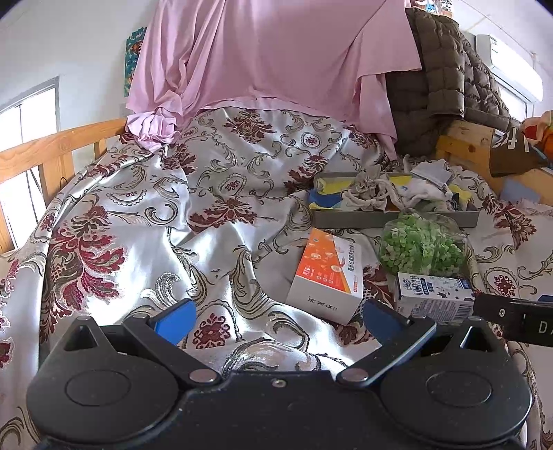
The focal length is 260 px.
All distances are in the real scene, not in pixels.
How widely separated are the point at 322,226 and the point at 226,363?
1.181ft

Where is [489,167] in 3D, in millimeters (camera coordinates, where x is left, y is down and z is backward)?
(-583, -199, -519)

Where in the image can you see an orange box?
(327,273)

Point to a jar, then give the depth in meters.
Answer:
[421,248], 0.317 meters

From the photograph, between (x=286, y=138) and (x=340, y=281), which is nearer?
(x=340, y=281)

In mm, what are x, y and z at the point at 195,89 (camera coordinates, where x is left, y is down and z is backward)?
(352, -625, -912)

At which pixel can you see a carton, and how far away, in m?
[433,290], 0.280 m

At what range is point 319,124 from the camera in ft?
2.574

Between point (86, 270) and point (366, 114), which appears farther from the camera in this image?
point (366, 114)

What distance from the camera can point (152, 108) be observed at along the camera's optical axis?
924 millimetres

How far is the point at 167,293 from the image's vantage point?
256 mm

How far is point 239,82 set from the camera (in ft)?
3.092

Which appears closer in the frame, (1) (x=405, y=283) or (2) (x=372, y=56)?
(1) (x=405, y=283)

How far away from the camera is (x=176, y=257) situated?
0.949ft

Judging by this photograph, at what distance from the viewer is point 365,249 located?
0.404 m

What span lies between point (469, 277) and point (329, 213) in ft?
0.884

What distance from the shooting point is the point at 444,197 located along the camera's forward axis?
420 mm

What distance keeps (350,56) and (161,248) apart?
113.8 cm

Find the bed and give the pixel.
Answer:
(145, 221)

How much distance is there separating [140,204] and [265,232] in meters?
0.208

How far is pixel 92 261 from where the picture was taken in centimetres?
22.1
